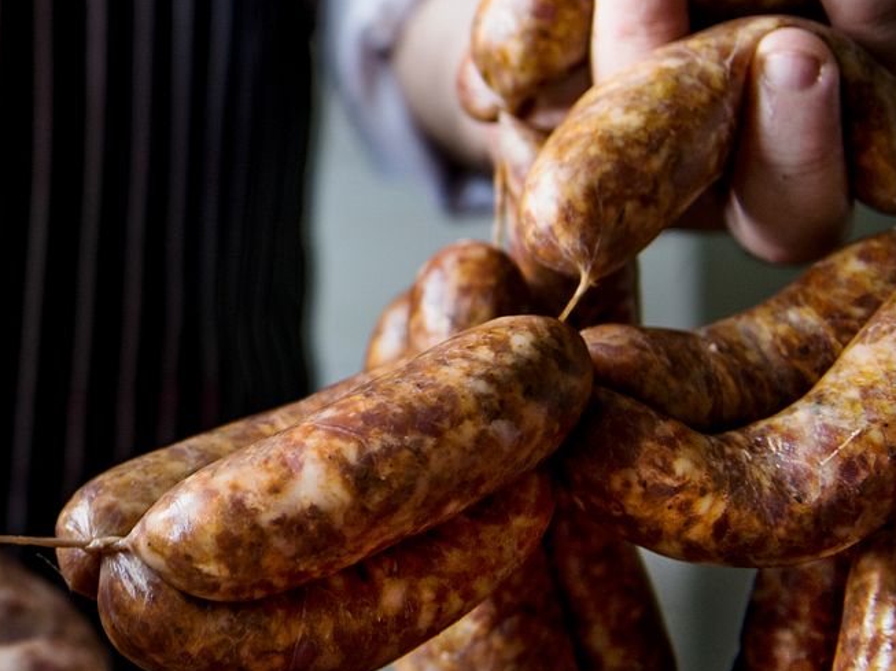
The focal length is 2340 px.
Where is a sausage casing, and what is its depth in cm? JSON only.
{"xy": [371, 464], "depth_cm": 42.8}
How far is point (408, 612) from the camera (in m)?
0.45
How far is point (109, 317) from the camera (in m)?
0.78
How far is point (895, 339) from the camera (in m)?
0.47
